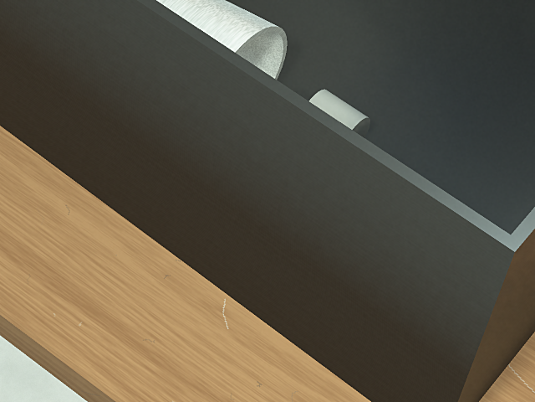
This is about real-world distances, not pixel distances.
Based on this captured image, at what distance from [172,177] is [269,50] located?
11.9 centimetres

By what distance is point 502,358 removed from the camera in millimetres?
573

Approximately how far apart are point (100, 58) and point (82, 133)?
71 millimetres

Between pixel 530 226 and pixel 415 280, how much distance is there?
0.064 metres

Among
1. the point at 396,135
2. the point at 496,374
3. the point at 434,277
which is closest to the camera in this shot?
the point at 434,277

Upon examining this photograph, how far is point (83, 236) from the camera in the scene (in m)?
0.632

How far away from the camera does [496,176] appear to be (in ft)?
2.162

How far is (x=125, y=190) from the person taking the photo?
2.021ft

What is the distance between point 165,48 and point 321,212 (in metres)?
0.088

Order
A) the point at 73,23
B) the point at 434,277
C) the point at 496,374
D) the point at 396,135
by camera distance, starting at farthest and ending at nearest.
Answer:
the point at 396,135 → the point at 496,374 → the point at 73,23 → the point at 434,277

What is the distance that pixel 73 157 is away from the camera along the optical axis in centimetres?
63.2

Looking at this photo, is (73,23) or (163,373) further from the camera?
(163,373)

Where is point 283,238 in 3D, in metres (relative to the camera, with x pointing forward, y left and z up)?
(0.541, -0.007, -0.016)

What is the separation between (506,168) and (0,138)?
0.261 metres

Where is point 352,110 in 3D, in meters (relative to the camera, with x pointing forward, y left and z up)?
(0.649, -0.043, 0.046)

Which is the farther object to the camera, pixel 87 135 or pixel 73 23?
pixel 87 135

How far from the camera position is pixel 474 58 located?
70.3 centimetres

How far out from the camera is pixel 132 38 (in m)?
0.514

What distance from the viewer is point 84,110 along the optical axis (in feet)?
1.929

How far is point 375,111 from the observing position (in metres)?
0.679

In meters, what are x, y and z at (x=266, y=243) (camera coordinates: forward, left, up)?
(0.554, 0.001, -0.018)

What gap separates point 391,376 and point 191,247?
0.382ft

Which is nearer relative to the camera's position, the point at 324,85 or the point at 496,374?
the point at 496,374
